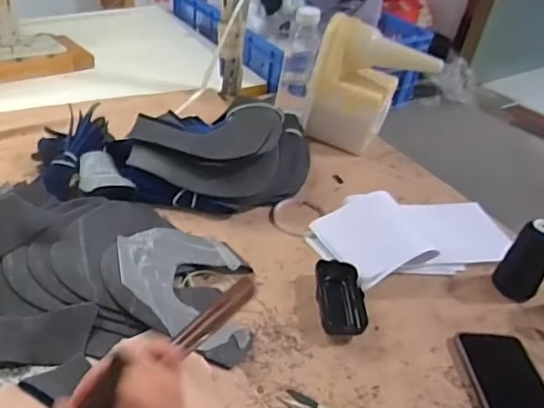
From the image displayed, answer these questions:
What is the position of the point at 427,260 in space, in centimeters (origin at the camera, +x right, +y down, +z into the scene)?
(20.0, 7.4, 75.5)

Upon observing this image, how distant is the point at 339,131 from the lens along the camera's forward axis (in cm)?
94.0

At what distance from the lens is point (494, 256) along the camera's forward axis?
779 millimetres

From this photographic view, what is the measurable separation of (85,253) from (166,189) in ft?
0.630

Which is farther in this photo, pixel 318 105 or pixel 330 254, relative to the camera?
pixel 318 105

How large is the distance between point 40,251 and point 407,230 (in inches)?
19.54

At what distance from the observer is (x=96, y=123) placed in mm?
787

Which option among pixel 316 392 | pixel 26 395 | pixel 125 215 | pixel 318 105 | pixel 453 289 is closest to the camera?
pixel 26 395

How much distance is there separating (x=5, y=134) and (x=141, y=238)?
36.9 centimetres

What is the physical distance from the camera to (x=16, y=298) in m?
0.543

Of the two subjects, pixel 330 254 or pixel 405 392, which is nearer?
pixel 405 392

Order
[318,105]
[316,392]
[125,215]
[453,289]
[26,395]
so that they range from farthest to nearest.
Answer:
1. [318,105]
2. [453,289]
3. [125,215]
4. [316,392]
5. [26,395]

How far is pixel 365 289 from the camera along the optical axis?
0.694m

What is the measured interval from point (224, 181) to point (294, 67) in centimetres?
32.4

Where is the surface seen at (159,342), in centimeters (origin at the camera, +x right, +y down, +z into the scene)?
(-9.3, 11.4, 43.3)

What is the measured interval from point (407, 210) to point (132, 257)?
15.98 inches

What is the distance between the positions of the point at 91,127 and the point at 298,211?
333 millimetres

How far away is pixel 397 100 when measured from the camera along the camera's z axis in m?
1.339

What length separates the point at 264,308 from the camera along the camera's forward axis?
0.658m

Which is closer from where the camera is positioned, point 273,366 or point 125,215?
point 273,366

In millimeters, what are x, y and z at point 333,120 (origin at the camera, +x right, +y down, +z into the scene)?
(98, -139, 931)

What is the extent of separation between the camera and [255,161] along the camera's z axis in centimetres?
77.9

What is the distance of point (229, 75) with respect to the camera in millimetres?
1016
